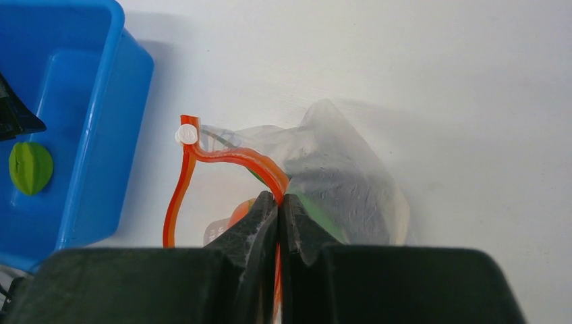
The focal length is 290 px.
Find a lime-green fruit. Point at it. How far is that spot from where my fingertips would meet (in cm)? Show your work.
Where the fingertips would meet: at (278, 196), depth ≈ 14.9 cm
Lime-green fruit: at (30, 162), depth ≈ 51.2 cm
Forward = object depth - fingertip depth = 51.2 - 14.9 = 36.3 cm
Right of the fingertips ≈ -44.8 cm
Down from the fingertips ≈ -1.5 cm
Total distance = √(forward² + right² + down²) = √(36.3² + (-44.8)² + (-1.5)²) = 57.7 cm
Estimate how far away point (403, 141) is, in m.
0.42
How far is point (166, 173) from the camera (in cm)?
49.6
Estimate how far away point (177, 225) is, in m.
0.48
